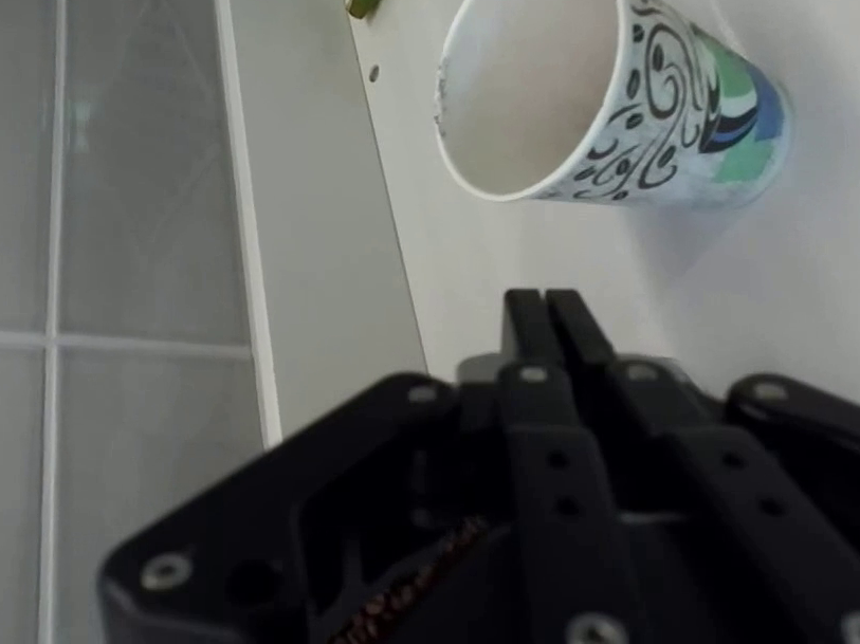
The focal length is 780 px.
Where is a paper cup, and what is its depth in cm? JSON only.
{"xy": [629, 138], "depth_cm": 23.3}
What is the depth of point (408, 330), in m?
0.454
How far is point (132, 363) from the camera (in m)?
0.371
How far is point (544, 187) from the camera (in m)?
0.233
